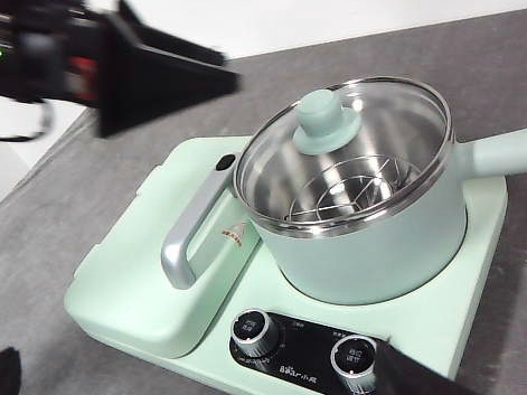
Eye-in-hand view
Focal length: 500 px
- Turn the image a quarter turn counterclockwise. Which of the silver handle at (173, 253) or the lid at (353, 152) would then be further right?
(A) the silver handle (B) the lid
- (A) the silver handle
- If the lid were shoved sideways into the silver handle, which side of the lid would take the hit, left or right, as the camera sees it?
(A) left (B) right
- (A) left
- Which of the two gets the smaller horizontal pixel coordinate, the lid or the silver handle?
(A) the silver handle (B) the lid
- (A) the silver handle
